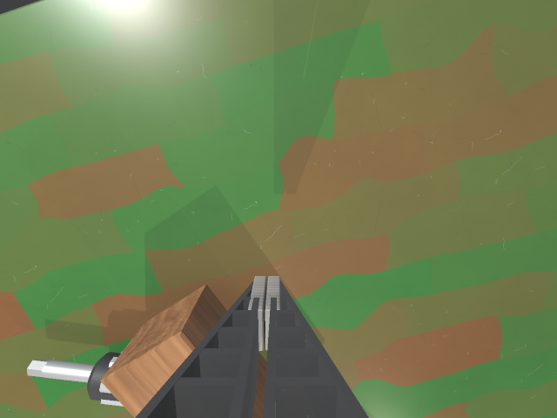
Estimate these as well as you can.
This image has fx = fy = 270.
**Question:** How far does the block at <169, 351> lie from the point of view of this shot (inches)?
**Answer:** 5.3 inches

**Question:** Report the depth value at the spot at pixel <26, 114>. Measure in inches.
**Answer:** 6.2 inches

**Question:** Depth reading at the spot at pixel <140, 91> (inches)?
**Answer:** 6.1 inches

